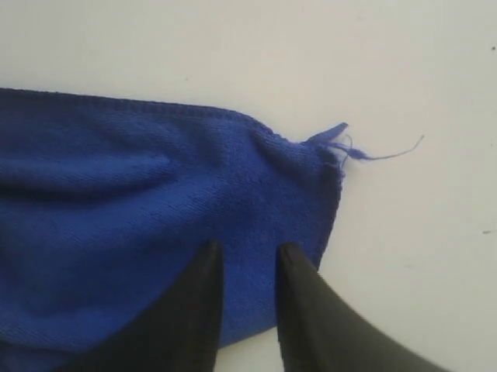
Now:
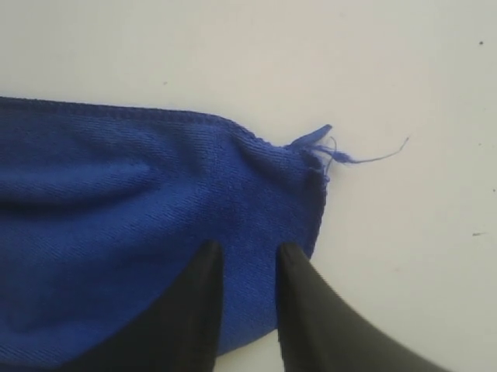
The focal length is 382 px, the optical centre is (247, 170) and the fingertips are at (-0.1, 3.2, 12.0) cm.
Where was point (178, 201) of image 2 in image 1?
[197, 192]
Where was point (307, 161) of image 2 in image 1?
[322, 157]
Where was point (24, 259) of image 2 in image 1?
[45, 243]
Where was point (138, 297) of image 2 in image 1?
[155, 285]
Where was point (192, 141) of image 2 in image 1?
[212, 135]
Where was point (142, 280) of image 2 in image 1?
[160, 268]
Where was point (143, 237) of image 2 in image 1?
[163, 226]
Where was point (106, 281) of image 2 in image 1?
[125, 268]
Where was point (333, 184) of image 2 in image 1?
[348, 179]
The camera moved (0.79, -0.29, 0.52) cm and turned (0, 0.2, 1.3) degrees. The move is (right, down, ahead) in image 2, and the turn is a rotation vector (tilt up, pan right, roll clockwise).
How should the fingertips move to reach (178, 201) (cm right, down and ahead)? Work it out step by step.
In image 1: (197, 192)
Lens distortion: small
Corrected for the turn = (197, 192) rotated by (0, -0.2, -1.3) degrees = (196, 193)
Shift in x = 196 - 178 = 18 px
Pixels from centre = 196 - 247 = -51 px
Depth = (focal length * move right - pixels from centre * move ahead) / shift = (382 * 0.79 - (-51) * 0.52) / 18 = (301.78 - (-26.52)) / 18 = 328.3 / 18 = 18.2 cm
Right of the camera = (x - centre x) * depth / focal length = (178 - 247) * 18.2 / 382 = -3.3 cm
Down from the camera = (y - centre y) * depth / focal length = (201 - 170) * 18.2 / 382 = 1.5 cm
Offset = (right, down, depth) - fingertips = (-3.3, 1.5, 18.2) - (-0.1, 3.2, 12.0) = (-3.2, -1.7, 6.2) cm
If I closed now, would that point be between the fingertips? no
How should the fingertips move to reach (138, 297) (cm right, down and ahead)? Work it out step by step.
In image 1: (155, 285)
Lens distortion: small
Corrected for the turn = (155, 285) rotated by (0, -0.2, -1.3) degrees = (156, 287)
Shift in x = 156 - 138 = 18 px
Pixels from centre = 156 - 247 = -91 px
Depth = (focal length * move right - pixels from centre * move ahead) / shift = (382 * 0.79 - (-91) * 0.52) / 18 = (301.78 - (-47.32)) / 18 = 349.1 / 18 = 19.4 cm
Right of the camera = (x - centre x) * depth / focal length = (138 - 247) * 19.4 / 382 = -5.5 cm
Down from the camera = (y - centre y) * depth / focal length = (297 - 170) * 19.4 / 382 = 6.4 cm
Offset = (right, down, depth) - fingertips = (-5.5, 6.4, 19.4) - (-0.1, 3.2, 12.0) = (-5.4, 3.2, 7.4) cm
If I closed now, would that point be between the fingertips? no
